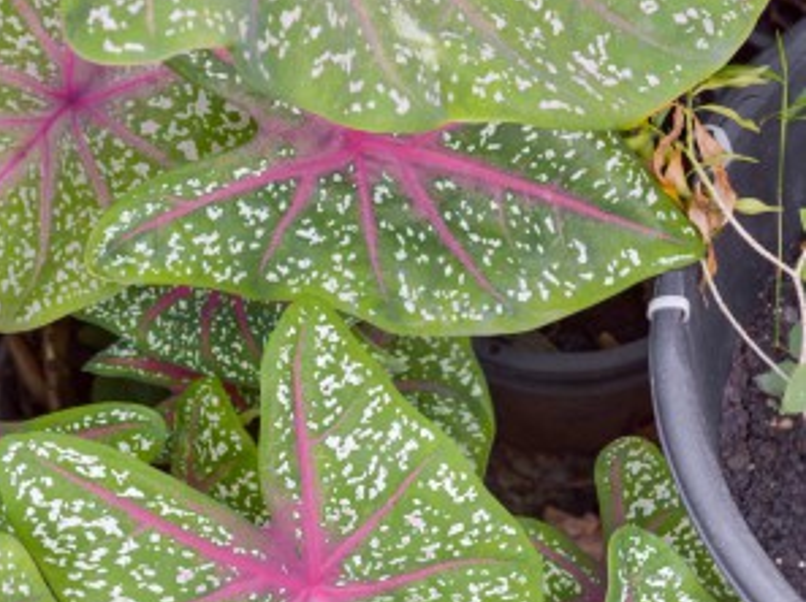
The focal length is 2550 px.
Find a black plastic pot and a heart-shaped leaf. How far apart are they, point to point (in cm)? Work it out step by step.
Black plastic pot: pixel (565, 394), depth ≈ 118.8 cm
Heart-shaped leaf: pixel (400, 221), depth ≈ 96.2 cm
Offset in the image plane ≈ 9.7 cm
Depth offset = 118.8 - 96.2 = 22.6 cm
Total distance = sqrt(offset in the image plane^2 + depth offset^2) = sqrt(9.7^2 + 22.6^2) = 24.6 cm
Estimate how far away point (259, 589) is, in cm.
95.1
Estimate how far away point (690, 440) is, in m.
0.965
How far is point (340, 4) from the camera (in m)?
0.858
